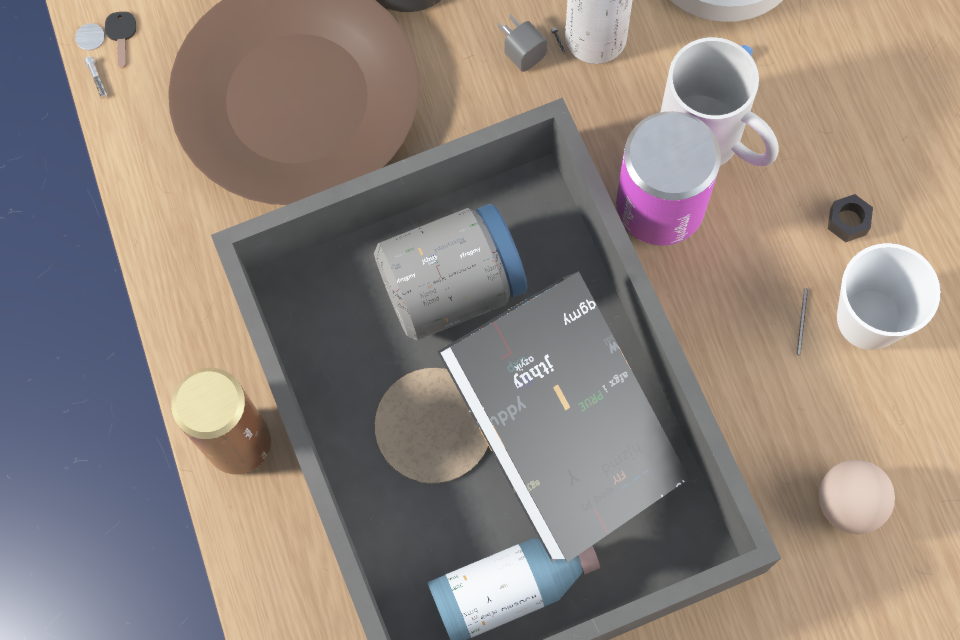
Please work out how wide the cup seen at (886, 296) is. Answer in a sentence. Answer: I'd say 0.08 meters.
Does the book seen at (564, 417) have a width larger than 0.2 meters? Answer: No.
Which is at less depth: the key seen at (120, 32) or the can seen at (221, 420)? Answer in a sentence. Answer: The can is the nearer one.
